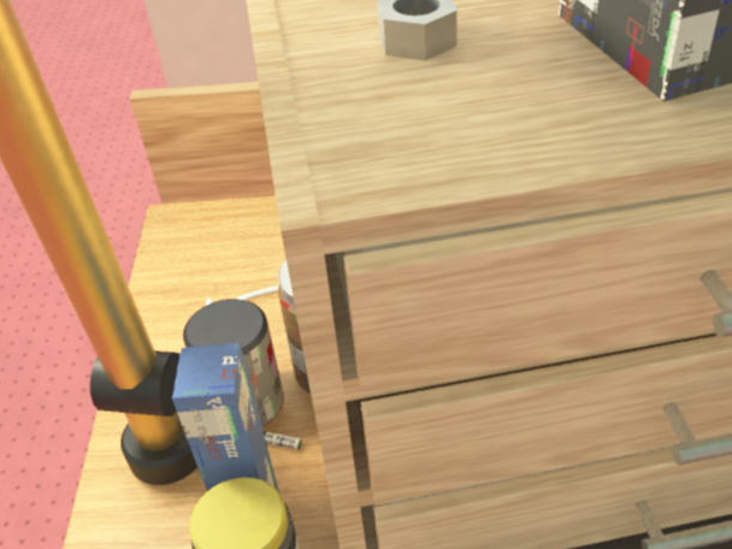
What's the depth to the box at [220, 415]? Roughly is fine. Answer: 22 inches
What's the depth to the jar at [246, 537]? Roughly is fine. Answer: 22 inches
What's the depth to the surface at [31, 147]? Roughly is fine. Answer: 20 inches
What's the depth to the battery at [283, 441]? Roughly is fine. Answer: 29 inches
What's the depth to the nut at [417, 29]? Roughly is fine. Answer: 16 inches
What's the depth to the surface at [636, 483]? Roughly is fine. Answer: 19 inches
